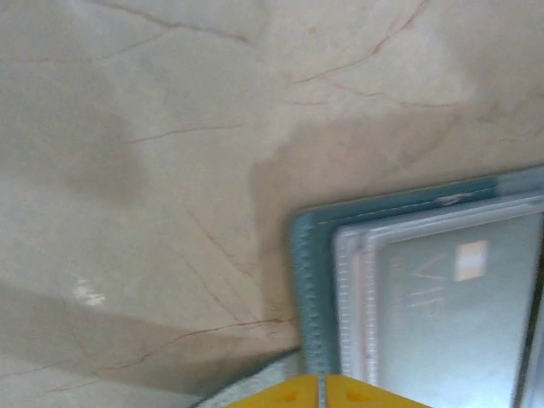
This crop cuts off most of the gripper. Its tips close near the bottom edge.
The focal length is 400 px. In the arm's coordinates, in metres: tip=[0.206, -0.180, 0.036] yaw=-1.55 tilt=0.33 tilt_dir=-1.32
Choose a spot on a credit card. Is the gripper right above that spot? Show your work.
Credit card: pixel (447, 306)
Where the gripper would land: (297, 343)
Error right in the picture ≈ 0.046 m
Error up in the picture ≈ 0.004 m
Picture right, in the arm's axes = (cos(yaw), sin(yaw)) = (cos(-1.55), sin(-1.55)) = (0.021, -1.000)
Picture up, in the arm's axes = (-sin(yaw), cos(yaw)) = (1.000, 0.021)
Move = error right × picture right + error up × picture up = 0.046 × (0.021, -1.000) + 0.004 × (1.000, 0.021) = (0.005, -0.046) m
Target = tip + move = (0.206, -0.180) + (0.005, -0.046) = (0.211, -0.226) m
Length of the move = √(0.005² + (-0.046)²) = 0.046 m
Lined up (within 0.02 m)? 0.046 ≥ 0.02, so no
